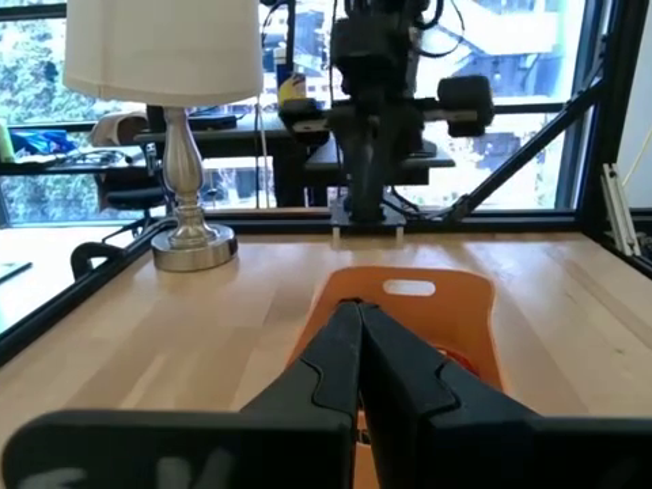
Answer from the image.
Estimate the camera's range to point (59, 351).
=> The camera is 433 mm from point (59, 351).
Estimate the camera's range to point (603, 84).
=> The camera is 647 mm from point (603, 84).
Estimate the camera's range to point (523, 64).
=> The camera is 2415 mm from point (523, 64).
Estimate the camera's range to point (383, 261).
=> The camera is 640 mm from point (383, 261).
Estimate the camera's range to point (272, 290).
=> The camera is 559 mm from point (272, 290).
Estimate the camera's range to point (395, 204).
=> The camera is 797 mm from point (395, 204).
